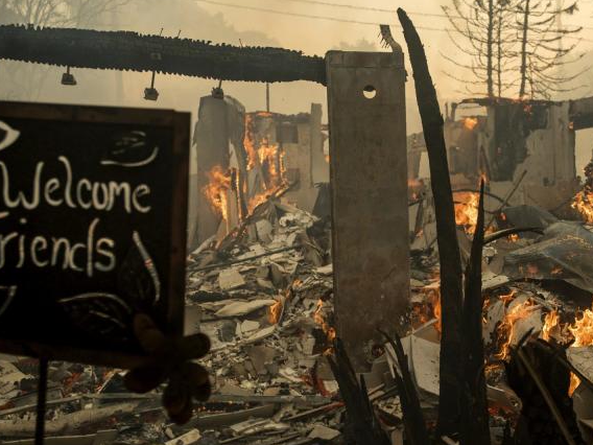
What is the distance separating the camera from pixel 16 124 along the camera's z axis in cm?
241

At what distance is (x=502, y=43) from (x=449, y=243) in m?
26.6

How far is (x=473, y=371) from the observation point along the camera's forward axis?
366 centimetres

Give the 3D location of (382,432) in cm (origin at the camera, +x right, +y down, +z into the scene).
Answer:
(82, 199, 489)

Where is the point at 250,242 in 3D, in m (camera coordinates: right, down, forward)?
(-1.25, 0.57, 14.96)

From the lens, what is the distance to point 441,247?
181 inches

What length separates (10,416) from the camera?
6560 mm

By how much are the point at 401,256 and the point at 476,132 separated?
14.6 metres

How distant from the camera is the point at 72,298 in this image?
2.35 metres

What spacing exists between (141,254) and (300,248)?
34.1ft

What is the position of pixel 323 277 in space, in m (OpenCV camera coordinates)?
(0.54, 1.06, 10.19)

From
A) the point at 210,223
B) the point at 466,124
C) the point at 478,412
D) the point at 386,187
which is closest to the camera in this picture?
the point at 478,412

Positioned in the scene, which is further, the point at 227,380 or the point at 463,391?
the point at 227,380

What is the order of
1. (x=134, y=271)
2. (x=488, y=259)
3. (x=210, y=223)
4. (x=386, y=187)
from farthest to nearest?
(x=210, y=223) → (x=488, y=259) → (x=386, y=187) → (x=134, y=271)

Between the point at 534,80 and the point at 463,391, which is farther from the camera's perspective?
the point at 534,80

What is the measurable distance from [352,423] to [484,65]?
27.2 m

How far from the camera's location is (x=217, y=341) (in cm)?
880

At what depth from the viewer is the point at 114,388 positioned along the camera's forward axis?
279 inches

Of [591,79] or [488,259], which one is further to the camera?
[591,79]

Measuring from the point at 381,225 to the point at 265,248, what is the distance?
707 cm

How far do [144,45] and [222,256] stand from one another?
7.26 metres

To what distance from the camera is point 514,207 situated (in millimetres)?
10953

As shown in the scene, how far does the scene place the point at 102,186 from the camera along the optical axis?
234 cm
